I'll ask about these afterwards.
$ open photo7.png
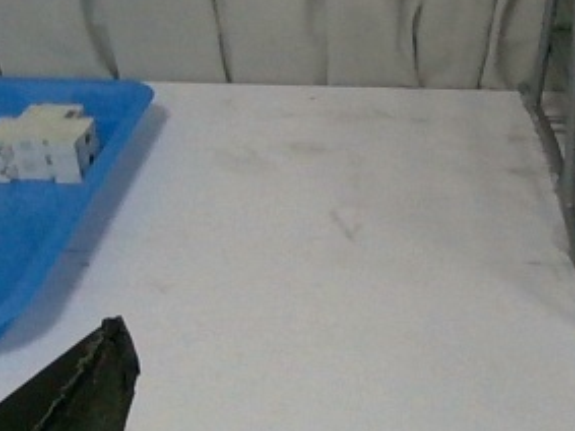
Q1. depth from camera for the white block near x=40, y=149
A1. 61.5 cm.

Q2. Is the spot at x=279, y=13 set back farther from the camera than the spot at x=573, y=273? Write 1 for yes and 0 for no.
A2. 1

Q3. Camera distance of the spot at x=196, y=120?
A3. 71.7 cm.

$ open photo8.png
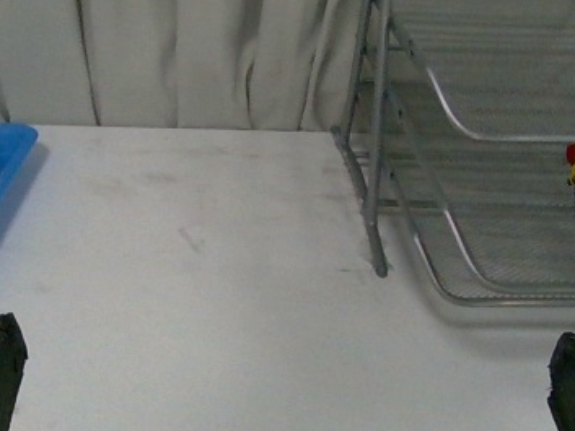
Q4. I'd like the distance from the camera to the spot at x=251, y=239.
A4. 58.0 cm.

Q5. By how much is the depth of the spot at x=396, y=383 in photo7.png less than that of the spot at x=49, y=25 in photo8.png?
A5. 19.6 cm.

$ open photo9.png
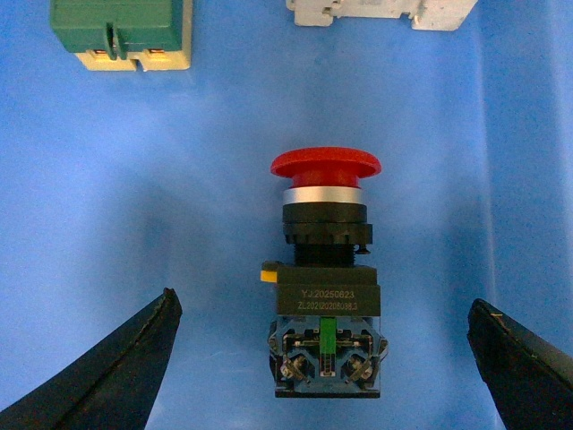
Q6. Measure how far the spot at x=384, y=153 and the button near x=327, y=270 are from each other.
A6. 6.6 cm.

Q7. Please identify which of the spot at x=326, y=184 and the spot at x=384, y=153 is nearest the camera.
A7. The spot at x=326, y=184.

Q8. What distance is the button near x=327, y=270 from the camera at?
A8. 10.7 cm.

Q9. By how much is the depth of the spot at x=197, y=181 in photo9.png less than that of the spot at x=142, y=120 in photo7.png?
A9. 57.7 cm.

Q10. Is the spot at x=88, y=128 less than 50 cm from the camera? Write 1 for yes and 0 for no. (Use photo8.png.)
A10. 0

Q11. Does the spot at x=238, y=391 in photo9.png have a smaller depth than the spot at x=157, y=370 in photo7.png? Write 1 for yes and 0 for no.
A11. 1

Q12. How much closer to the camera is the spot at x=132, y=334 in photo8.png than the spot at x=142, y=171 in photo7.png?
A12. 18.4 cm.

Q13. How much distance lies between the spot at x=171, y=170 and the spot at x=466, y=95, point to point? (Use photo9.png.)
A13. 12.9 cm.

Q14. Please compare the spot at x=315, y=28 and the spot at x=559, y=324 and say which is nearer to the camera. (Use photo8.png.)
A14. The spot at x=559, y=324.

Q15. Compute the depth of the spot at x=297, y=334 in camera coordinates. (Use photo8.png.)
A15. 48.5 cm.

